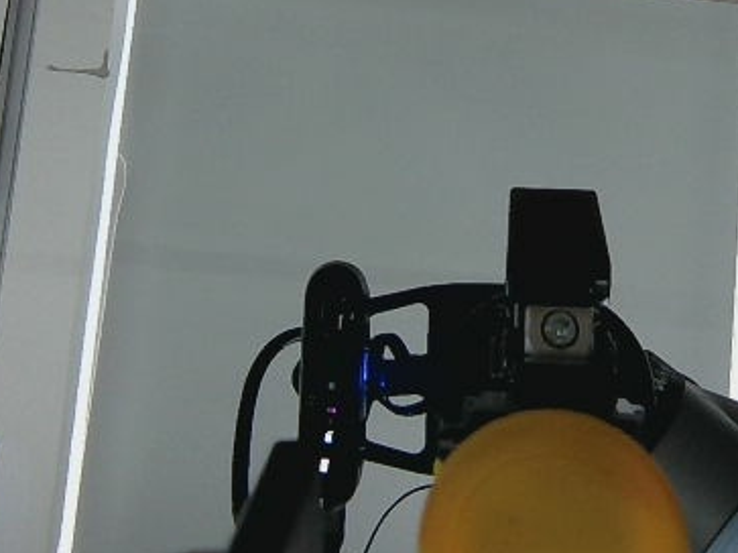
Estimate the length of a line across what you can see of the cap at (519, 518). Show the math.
Actual span ~ 6.5 cm
Edge pixels: (423, 518), (682, 518)
Span in pixels = 682 - 423 = 259 px
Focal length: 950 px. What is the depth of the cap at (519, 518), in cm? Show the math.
Distance from the camera = focal length * actual span / span in pixels = 950 * 6.5 / 259 = 23.8 cm
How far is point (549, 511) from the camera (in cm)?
22.7
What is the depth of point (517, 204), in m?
0.34
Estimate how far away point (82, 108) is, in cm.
240.1
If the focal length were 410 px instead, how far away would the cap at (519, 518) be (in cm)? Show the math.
Distance from the camera = focal length * actual span / span in pixels = 410 * 6.5 / 259 = 10.3 cm
